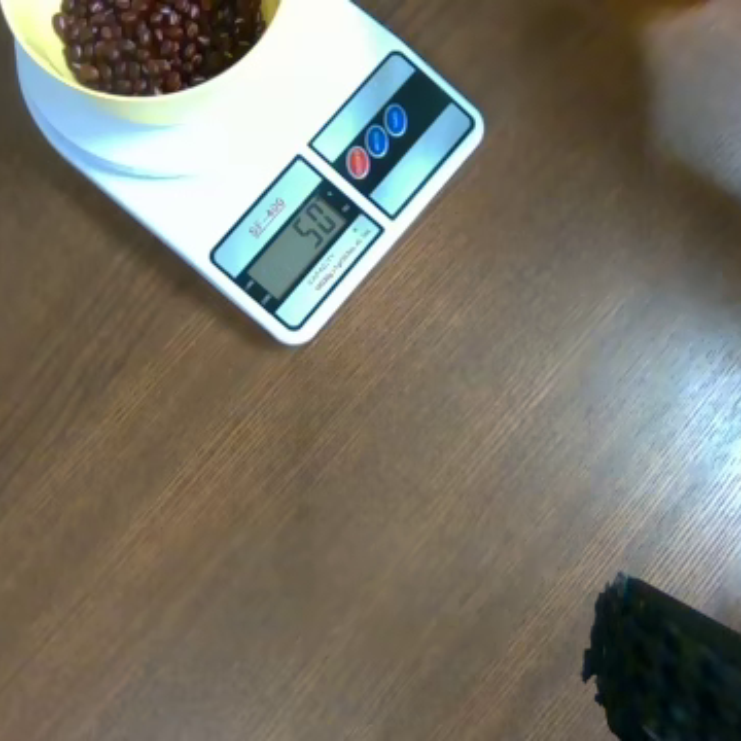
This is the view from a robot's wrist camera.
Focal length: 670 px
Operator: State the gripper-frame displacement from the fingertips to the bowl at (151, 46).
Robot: 64 millimeters to the left; 72 millimeters up; 263 millimeters forward.
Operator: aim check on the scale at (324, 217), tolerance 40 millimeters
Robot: Yes.
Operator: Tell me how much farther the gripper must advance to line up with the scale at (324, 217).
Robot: 250 millimeters.
